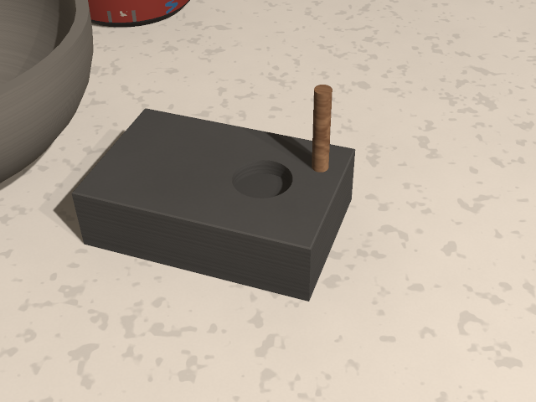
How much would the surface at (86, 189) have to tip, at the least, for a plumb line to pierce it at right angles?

~0°

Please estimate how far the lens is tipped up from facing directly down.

~49°

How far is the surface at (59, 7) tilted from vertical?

~7°

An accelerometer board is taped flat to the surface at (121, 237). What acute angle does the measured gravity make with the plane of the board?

~0°

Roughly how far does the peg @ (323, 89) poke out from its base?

~3.4 cm

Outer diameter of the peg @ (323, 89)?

~0.6 cm

